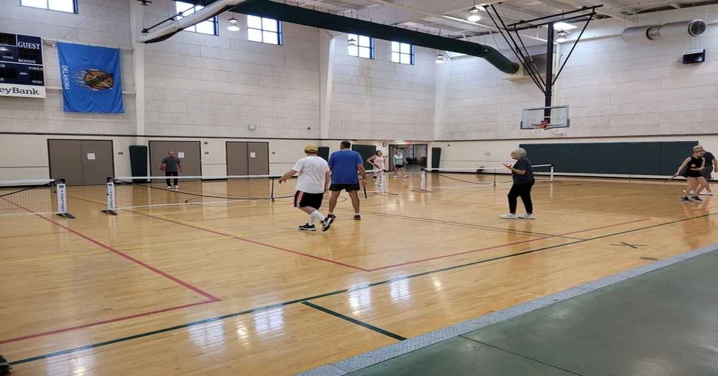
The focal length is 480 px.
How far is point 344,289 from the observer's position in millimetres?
4859

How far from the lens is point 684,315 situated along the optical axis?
3869 mm

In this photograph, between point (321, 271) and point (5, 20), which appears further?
point (5, 20)

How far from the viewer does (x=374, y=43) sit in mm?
29484

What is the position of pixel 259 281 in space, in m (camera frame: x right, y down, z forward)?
(-1.09, 1.02, 5.21)

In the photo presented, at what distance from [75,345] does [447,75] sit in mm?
31509

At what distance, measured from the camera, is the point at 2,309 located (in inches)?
168

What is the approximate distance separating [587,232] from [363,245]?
4.00 m

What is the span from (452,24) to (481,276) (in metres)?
25.0

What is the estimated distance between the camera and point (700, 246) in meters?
6.82

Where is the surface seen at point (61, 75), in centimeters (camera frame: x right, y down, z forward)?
(-1292, -488, 2067)

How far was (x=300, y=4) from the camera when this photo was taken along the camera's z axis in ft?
76.8

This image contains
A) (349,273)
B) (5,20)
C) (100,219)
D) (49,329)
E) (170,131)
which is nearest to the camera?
(49,329)

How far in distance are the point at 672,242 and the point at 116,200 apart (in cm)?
1461

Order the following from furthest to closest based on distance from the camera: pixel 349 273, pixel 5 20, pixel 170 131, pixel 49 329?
1. pixel 170 131
2. pixel 5 20
3. pixel 349 273
4. pixel 49 329

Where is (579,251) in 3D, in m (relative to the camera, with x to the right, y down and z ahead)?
(3.06, 0.89, 6.61)

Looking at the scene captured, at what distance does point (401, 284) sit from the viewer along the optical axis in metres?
5.03

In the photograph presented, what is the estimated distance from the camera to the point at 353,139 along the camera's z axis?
96.5ft

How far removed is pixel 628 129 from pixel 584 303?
2433 centimetres

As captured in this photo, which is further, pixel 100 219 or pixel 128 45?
pixel 128 45

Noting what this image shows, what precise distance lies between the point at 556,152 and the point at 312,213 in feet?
76.2

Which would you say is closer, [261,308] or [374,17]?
[261,308]

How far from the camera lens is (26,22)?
19781mm
